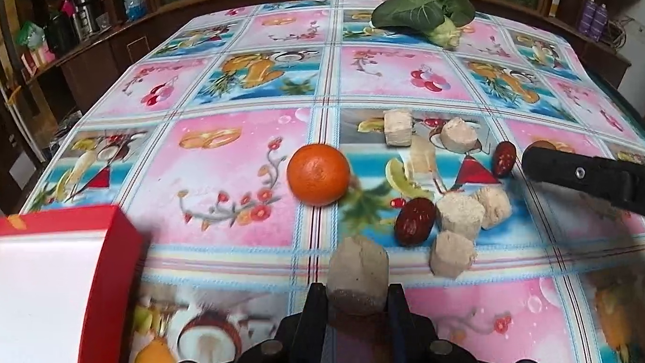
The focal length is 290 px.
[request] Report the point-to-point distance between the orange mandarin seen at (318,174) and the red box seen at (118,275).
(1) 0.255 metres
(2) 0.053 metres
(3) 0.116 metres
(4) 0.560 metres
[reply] 3
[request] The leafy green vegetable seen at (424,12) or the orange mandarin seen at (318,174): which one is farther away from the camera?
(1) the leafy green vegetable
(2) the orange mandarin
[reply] 1
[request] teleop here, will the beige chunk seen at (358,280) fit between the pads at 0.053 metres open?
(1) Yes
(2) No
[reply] 1
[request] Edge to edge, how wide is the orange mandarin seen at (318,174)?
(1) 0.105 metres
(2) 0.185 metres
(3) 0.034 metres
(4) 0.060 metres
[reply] 3
